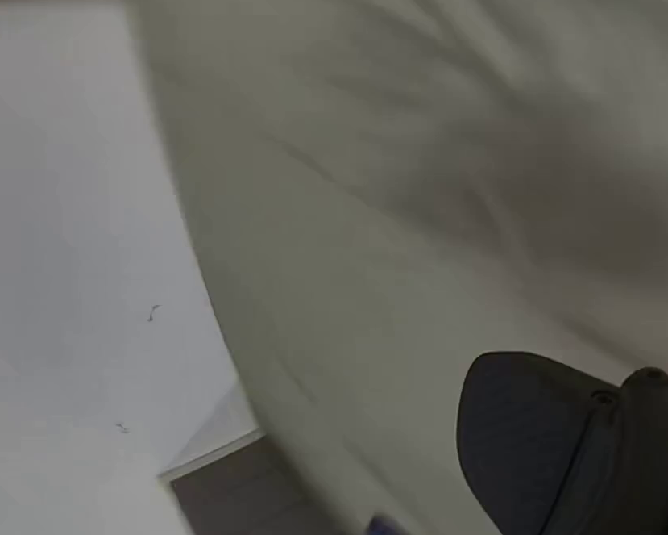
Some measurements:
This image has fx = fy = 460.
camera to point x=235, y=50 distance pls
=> 45.6 cm
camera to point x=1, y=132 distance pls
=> 79.6 cm
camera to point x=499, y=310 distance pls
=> 34.5 cm
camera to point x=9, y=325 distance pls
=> 96.2 cm
